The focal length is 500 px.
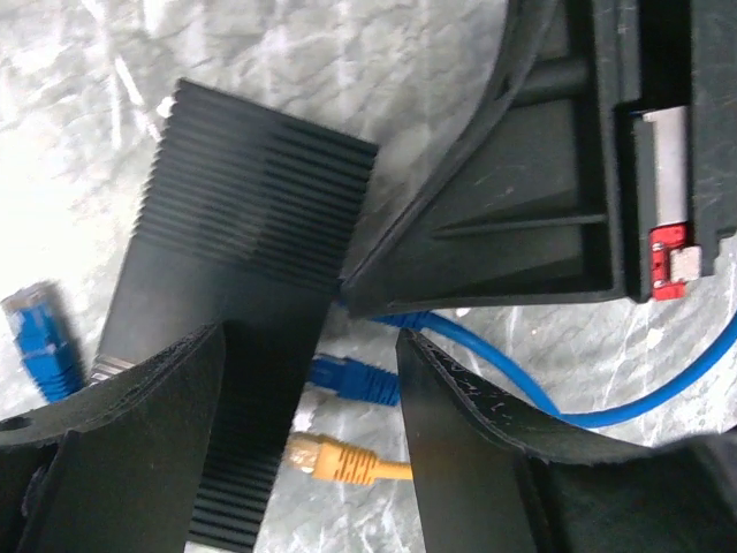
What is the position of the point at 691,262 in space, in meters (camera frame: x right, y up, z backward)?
(0.081, 0.004, -0.131)

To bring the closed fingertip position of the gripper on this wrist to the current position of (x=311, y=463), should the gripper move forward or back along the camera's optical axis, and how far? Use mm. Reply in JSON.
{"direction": "forward", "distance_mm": 30}

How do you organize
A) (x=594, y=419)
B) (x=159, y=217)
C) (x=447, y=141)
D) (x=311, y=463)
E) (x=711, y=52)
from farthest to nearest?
(x=594, y=419), (x=447, y=141), (x=311, y=463), (x=159, y=217), (x=711, y=52)

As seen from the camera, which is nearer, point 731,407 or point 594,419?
point 594,419

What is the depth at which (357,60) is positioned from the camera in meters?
0.190

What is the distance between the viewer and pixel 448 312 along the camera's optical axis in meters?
0.216

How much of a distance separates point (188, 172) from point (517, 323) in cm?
15.4

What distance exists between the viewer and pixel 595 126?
137 millimetres

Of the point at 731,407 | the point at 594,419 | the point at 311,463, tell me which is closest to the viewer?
the point at 311,463

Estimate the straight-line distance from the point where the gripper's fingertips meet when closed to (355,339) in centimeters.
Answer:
5.8

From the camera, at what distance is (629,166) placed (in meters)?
0.132

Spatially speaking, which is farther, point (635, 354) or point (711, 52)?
point (635, 354)

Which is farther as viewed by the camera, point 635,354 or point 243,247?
point 635,354

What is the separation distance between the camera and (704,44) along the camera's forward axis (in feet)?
0.383

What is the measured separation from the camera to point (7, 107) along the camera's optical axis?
0.155 meters

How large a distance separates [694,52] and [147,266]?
152 millimetres

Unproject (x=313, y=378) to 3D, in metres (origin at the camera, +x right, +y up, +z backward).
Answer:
(-0.021, -0.039, -0.189)

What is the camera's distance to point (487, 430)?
7.6 centimetres

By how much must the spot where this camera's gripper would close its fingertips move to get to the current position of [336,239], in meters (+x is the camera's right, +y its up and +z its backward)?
(0.008, 0.030, -0.010)

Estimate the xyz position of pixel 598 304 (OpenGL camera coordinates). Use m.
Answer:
(0.107, -0.013, -0.241)

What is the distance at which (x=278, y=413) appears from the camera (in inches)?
6.16

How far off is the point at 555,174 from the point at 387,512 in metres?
0.158

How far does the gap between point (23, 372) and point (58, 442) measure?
0.137 metres

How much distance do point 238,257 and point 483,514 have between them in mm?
107

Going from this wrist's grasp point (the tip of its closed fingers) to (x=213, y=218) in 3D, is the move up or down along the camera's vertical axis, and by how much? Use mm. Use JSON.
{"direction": "up", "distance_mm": 36}

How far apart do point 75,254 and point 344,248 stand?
3.77 inches

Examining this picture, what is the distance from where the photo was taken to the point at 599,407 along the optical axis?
0.817 ft
